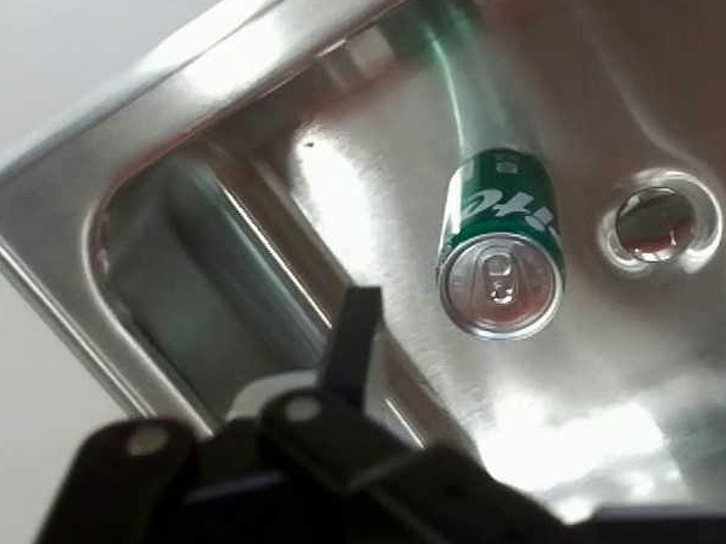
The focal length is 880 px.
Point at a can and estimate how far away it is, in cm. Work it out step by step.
Position in the image: (498, 259)
Edge pixels: (440, 243), (560, 243)
Size in pixels = 560 − 440 = 120 px
True size ≈ 5.1 cm
Distance from the camera = focal length × true size ÷ size in pixels = 880 × 5.1 ÷ 120 = 37.4 cm
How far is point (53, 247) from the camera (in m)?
0.371
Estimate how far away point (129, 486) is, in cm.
10.0
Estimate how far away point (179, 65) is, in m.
0.335
